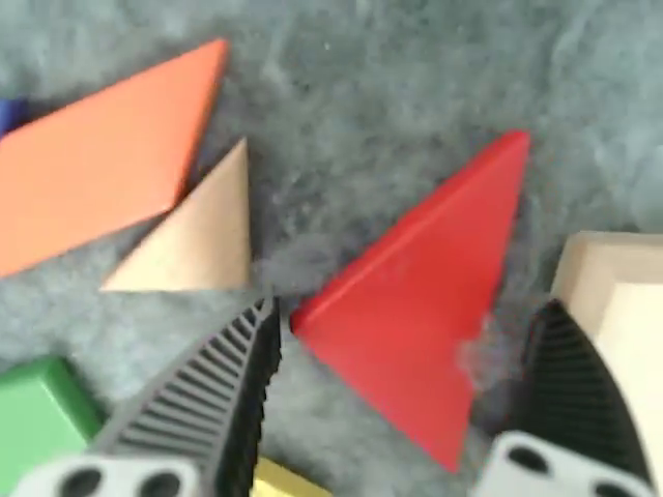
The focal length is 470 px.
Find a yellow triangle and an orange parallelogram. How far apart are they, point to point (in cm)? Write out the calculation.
Yellow triangle: at (199, 251), depth: about 10.5 cm
Orange parallelogram: at (99, 166), depth: about 9.6 cm
Gap across the image: about 2.5 cm
Depth gap = 10.5 - 9.6 = 0.9 cm
Straight-line distance = sqrt(gap across the image^2 + depth gap^2) = sqrt(2.5^2 + 0.9^2) = 2.7 cm
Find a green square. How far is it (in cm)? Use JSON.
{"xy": [49, 418], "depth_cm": 12.1}
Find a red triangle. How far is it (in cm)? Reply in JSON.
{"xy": [387, 325], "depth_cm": 11.6}
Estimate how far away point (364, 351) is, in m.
0.119
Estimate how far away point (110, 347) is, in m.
0.124
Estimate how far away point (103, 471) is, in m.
0.070
